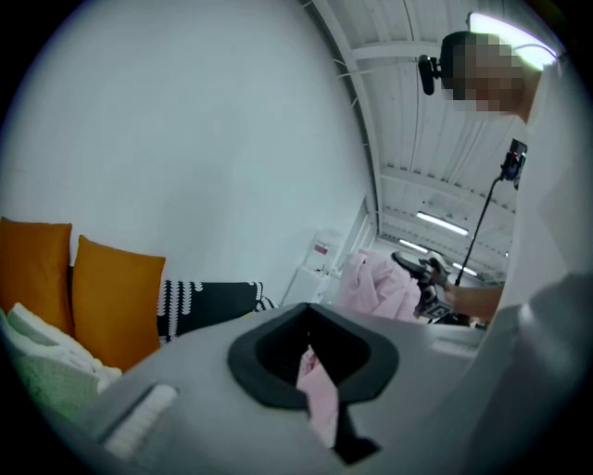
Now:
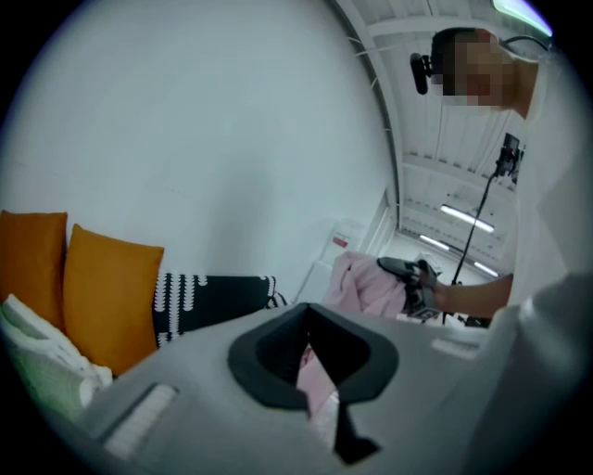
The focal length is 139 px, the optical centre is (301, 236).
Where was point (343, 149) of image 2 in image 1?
[323, 166]
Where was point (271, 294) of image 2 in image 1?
[258, 298]
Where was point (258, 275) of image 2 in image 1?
[247, 281]
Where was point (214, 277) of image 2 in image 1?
[208, 284]
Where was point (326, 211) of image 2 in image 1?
[307, 221]
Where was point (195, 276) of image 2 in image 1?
[191, 282]
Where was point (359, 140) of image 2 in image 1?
[338, 157]
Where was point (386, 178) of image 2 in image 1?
[365, 188]
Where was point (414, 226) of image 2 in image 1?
[394, 231]
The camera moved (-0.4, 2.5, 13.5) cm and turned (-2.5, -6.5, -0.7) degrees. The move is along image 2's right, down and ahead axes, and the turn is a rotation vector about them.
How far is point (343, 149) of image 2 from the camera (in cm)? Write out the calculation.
Match in image 1: (323, 166)
Lens distortion: too large to triangulate
Depth ≈ 112.1 cm
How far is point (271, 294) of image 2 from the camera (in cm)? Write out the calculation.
Match in image 1: (258, 298)
Lens distortion: small
Corrected for the turn = (258, 298) rotated by (2.5, 6.5, 0.7) degrees = (275, 289)
Disparity in y = 289 - 294 = -5 px, too small to triangulate
Depth ≈ 100.4 cm
